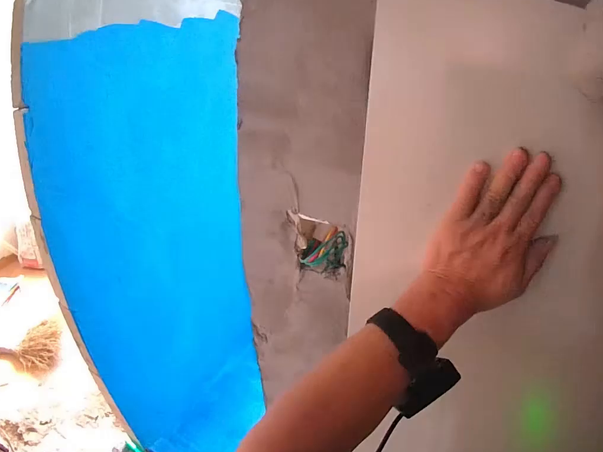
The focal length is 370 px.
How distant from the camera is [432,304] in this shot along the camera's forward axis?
12.56 inches

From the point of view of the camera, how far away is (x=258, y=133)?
414 millimetres

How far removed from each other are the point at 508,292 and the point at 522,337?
9.9 cm

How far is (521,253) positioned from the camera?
0.294 metres

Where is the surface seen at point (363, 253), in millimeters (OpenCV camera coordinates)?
(67, 30, 390)

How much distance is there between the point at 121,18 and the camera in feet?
2.757

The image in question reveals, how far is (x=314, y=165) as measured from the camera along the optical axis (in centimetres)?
40.1

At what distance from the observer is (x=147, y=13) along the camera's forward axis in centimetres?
90.8

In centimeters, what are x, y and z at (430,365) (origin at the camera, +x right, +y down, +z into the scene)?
(11.5, 12.8, 30.0)

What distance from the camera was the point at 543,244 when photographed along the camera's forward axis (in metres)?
0.294

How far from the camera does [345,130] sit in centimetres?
37.0

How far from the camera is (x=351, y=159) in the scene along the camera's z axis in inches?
15.01

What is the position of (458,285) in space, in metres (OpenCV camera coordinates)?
(0.145, 0.056, 0.313)
